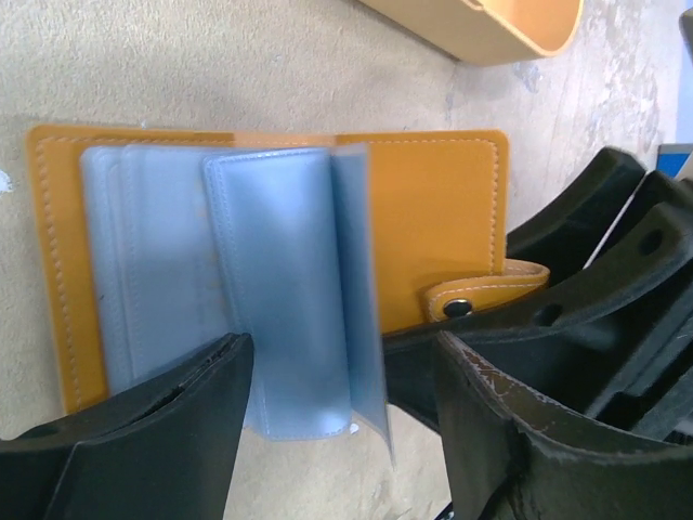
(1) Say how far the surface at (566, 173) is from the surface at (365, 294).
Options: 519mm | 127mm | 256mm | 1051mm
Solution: 256mm
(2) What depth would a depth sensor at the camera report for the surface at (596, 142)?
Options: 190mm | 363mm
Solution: 363mm
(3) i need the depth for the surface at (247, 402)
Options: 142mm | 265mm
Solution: 142mm
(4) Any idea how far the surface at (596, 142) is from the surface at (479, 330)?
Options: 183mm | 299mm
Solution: 299mm
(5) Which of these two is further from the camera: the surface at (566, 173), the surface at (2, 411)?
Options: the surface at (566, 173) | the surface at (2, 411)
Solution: the surface at (566, 173)
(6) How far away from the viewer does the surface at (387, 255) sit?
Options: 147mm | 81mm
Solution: 147mm
